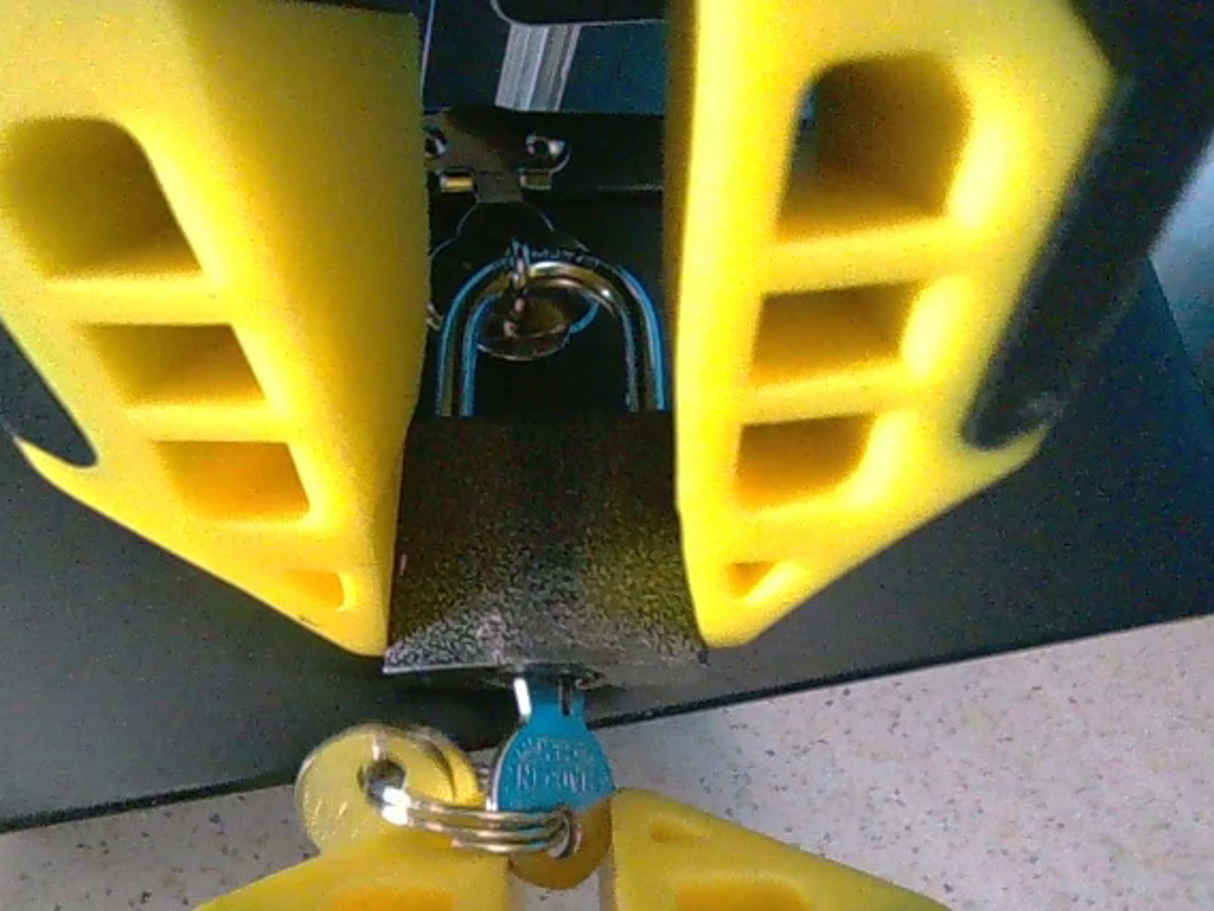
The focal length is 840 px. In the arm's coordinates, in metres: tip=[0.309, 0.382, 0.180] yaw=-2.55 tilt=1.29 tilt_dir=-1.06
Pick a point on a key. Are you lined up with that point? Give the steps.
Key: pixel (549, 771)
Where the gripper would land if lowered straight down: (559, 830)
Gap right in the image: about -0.005 m
Gap up in the image: about -0.002 m
Image right, in the arm's axes = (cos(yaw), sin(yaw)) = (cos(-2.55), sin(-2.55)) = (-0.830, -0.558)
Image up, in the arm's axes = (-sin(yaw), cos(yaw)) = (0.558, -0.830)
Move = gap right * image right + gap up * image up = -0.005 * (-0.830, -0.558) + (-0.002) * (0.558, -0.830) = (0.003, 0.004) m
New position = tip + move = (0.309, 0.382) + (0.003, 0.004) = (0.312, 0.386) m
Distance to move = sqrt(0.003^2 + 0.004^2) = 0.005 m
Lined up (within 0.02 m)? 0.005 < 0.02, so yes
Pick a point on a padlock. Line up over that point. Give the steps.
Padlock: pixel (534, 536)
Where the gripper would land if lowered straight down: (559, 830)
Gap right in the image: about -0.011 m
Gap up in the image: about 0.014 m
Image right, in the arm's axes = (cos(yaw), sin(yaw)) = (cos(-2.55), sin(-2.55)) = (-0.830, -0.558)
Image up, in the arm's axes = (-sin(yaw), cos(yaw)) = (0.558, -0.830)
Move = gap right * image right + gap up * image up = -0.011 * (-0.830, -0.558) + 0.014 * (0.558, -0.830) = (0.017, -0.005) m
New position = tip + move = (0.309, 0.382) + (0.017, -0.005) = (0.326, 0.377) m
Distance to move = sqrt(0.017^2 + (-0.005)^2) = 0.018 m
Already lined up (within 0.02 m)? 0.018 < 0.02, so yes
